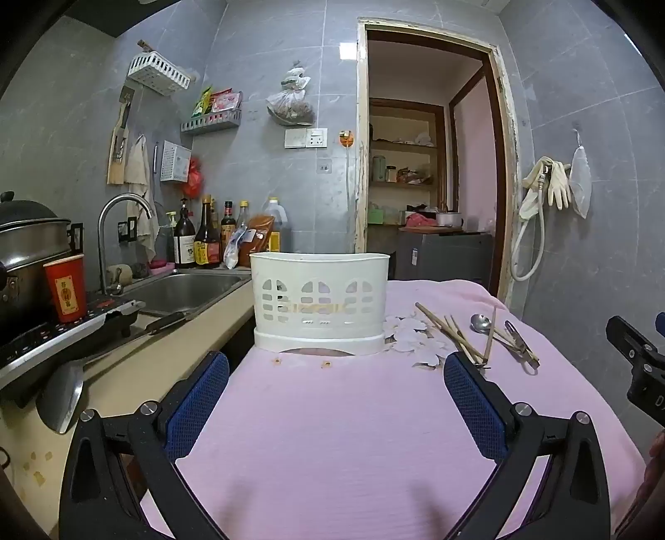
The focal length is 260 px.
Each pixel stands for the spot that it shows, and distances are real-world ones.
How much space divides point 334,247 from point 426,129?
6.277 feet

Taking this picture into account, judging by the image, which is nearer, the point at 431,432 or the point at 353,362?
the point at 431,432

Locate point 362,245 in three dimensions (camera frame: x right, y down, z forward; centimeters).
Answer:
(11.4, -13.9, 101.2)

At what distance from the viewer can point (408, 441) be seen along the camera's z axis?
18.1 cm

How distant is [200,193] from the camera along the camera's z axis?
38.52 inches

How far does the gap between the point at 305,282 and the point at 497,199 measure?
46.54 inches

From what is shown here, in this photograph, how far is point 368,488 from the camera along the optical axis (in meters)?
0.136

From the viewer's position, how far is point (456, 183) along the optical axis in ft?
6.227

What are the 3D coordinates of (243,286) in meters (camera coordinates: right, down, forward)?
(-0.234, 0.015, 0.635)

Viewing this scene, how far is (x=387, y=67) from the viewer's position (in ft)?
5.406

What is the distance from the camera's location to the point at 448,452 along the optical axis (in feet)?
0.529

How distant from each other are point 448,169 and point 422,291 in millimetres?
1884

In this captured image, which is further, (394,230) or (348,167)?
(394,230)

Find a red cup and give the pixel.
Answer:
[67,288]

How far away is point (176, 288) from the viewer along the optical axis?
756 millimetres

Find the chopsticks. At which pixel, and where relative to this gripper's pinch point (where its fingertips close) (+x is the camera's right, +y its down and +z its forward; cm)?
(450,332), offset (19.6, 5.2, 25.9)

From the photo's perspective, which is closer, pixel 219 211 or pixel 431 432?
pixel 431 432

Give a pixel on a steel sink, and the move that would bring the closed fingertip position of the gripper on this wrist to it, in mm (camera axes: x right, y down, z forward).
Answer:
(182,290), offset (-523, 2, 643)

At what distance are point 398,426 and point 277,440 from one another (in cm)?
10.8

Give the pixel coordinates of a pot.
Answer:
(29, 249)

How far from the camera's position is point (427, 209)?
6.922ft

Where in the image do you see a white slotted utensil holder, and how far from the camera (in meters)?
[320,303], 0.313 meters

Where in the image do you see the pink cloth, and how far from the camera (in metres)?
(332,415), 0.218 metres
